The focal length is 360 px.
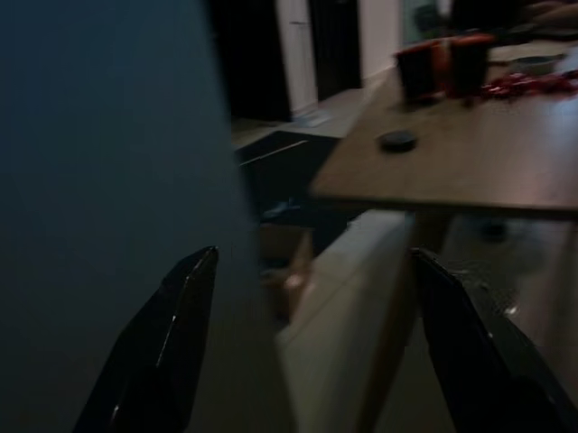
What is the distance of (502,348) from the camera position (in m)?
0.068

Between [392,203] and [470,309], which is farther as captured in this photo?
[392,203]

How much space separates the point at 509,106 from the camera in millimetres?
546

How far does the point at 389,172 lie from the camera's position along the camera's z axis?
43.1cm

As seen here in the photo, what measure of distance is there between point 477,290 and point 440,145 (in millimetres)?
432

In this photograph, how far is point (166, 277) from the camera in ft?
0.292

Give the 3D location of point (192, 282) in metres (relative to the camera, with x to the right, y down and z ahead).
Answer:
(-0.023, 0.016, 0.089)

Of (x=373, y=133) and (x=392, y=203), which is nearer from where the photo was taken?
(x=392, y=203)

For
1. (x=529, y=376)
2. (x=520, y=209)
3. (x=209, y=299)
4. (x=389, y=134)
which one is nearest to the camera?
(x=529, y=376)

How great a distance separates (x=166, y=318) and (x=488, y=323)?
66 mm

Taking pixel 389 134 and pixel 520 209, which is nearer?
pixel 520 209

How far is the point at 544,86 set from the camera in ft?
1.911

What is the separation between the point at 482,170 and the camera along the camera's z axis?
0.402 metres

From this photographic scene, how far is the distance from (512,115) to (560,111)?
0.061 m

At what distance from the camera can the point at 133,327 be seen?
0.242ft

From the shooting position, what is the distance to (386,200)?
15.22 inches

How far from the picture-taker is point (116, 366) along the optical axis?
0.066 m

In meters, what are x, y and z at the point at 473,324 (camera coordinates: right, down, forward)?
(0.038, 0.022, 0.075)

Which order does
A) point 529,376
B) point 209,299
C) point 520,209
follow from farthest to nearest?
point 520,209 > point 209,299 > point 529,376

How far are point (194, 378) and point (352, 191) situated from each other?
0.346m

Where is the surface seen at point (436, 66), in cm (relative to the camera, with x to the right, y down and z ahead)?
(24.6, -25.2, 59.7)

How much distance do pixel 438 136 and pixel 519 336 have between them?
0.472 meters

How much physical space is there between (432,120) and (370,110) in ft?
0.395
